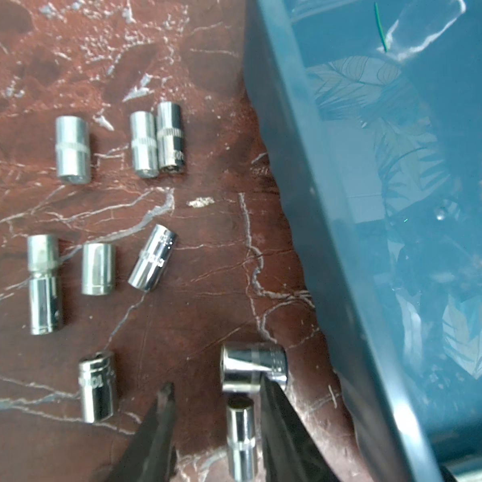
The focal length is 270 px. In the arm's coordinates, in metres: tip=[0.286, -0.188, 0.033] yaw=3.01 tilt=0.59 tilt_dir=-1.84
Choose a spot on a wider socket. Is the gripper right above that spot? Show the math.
Wider socket: at (252, 366)
Spot straight below the gripper: (216, 374)
Gap right in the image ≈ 0.015 m
Gap up in the image ≈ 0.004 m
Image right, in the arm's axes = (cos(yaw), sin(yaw)) = (cos(3.01), sin(3.01)) = (-0.991, 0.131)
Image up, in the arm's axes = (-sin(yaw), cos(yaw)) = (-0.131, -0.991)
Move = gap right × image right + gap up × image up = 0.015 × (-0.991, 0.131) + 0.004 × (-0.131, -0.991) = (-0.015, -0.002) m
Target = tip + move = (0.286, -0.188) + (-0.015, -0.002) = (0.271, -0.190) m
Length of the move = √((-0.015)² + (-0.002)²) = 0.015 m
Lined up (within 0.02 m)? 0.015 < 0.02, so yes
